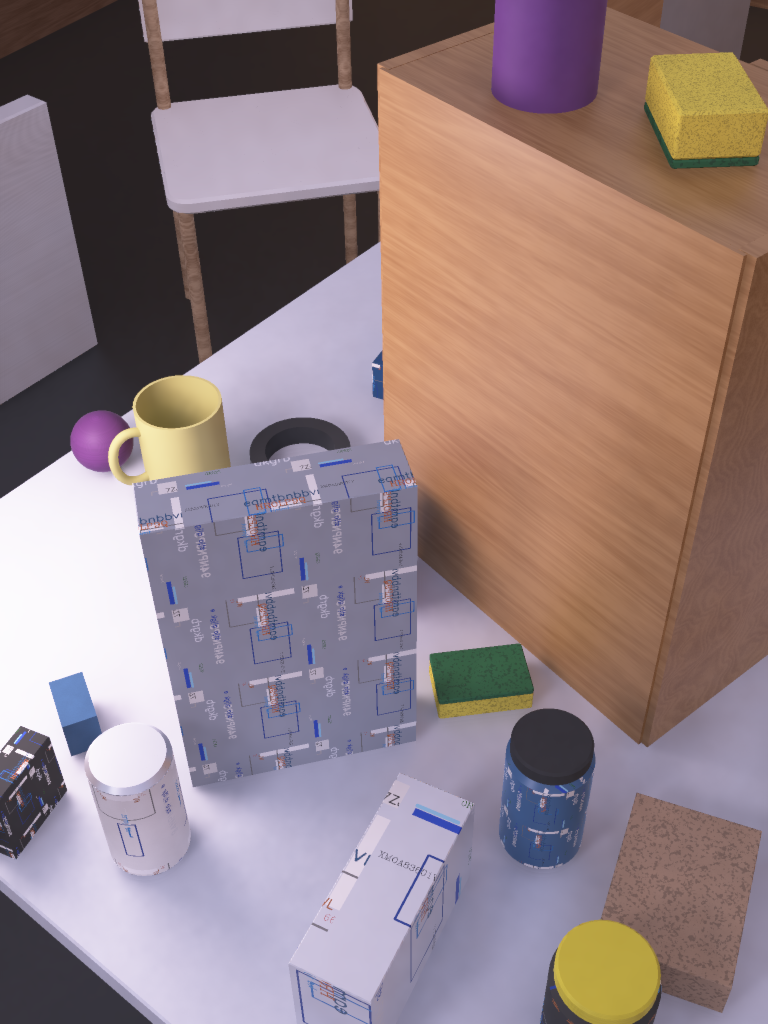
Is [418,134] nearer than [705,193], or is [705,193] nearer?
[705,193]

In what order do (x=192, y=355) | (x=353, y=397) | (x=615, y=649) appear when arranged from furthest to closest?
(x=192, y=355) > (x=353, y=397) > (x=615, y=649)

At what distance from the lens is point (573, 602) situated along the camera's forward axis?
1051mm

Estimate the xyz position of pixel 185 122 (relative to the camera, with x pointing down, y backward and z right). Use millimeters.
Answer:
(-785, -2474, -400)

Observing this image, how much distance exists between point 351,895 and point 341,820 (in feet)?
0.53

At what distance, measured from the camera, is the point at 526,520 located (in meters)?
1.05

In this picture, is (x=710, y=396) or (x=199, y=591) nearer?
(x=710, y=396)

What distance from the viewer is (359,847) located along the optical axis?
2.905 feet

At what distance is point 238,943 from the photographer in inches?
37.07

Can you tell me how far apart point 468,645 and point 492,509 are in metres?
0.14

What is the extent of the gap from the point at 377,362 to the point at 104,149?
2.28 metres

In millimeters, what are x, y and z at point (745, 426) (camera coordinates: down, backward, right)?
(-59, -846, 249)

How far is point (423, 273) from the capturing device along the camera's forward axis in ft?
3.31

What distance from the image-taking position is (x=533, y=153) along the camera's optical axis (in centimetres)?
83.9

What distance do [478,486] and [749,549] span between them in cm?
24.2

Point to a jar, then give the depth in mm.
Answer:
(546,788), 906 mm

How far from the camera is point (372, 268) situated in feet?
5.35

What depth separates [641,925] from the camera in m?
0.90
